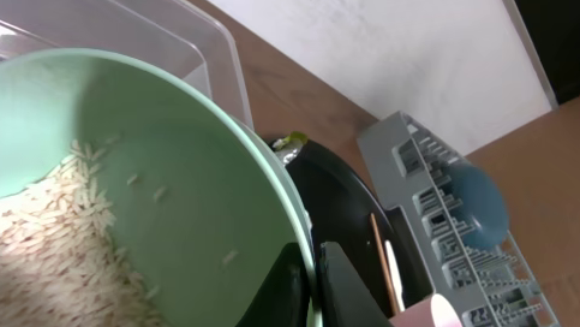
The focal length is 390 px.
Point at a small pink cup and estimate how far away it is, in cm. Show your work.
Position in the image: (428, 321)
Edges: (394, 317), (458, 317)
Span in the image = 458 - 394 = 64 px
Real span ~ 7.4 cm
Depth = focal length * real span / span in the image = 390 * 7.4 / 64 = 45.1 cm
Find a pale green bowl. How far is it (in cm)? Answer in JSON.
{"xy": [52, 97], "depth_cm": 11.4}
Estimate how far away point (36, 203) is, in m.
0.124
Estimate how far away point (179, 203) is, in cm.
12.5
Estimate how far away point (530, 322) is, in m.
0.900
